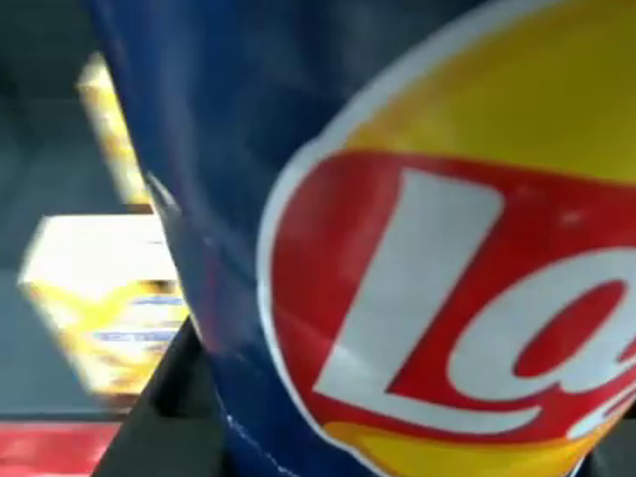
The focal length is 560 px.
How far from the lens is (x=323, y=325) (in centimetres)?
5.0

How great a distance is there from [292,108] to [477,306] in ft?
0.070

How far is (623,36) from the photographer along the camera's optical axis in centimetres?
3.2

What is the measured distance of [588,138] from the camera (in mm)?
35

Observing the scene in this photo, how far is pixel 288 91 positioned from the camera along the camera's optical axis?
0.040 meters

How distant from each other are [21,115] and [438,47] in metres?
0.579

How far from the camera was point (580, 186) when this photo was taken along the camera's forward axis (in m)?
0.037

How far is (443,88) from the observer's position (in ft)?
0.115

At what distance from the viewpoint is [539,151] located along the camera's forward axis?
3.6 centimetres

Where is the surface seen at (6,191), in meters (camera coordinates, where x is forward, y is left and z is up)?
(0.533, 0.289, 0.043)

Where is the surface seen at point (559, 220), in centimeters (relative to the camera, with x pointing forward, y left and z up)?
(3.9, -1.7, 0.1)

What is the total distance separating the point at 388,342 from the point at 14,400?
0.403 meters

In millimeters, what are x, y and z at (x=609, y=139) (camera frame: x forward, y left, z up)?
(35, -18, 6)

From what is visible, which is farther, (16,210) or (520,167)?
(16,210)

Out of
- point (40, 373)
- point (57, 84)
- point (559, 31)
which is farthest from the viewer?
point (57, 84)

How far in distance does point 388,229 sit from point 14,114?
22.66 inches

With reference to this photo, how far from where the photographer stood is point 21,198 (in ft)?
1.728

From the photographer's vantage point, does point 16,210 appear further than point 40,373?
Yes

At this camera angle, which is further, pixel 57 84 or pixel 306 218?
pixel 57 84

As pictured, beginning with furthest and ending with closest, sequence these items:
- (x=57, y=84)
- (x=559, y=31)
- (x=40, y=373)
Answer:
(x=57, y=84)
(x=40, y=373)
(x=559, y=31)

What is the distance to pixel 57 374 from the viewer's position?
1.286ft
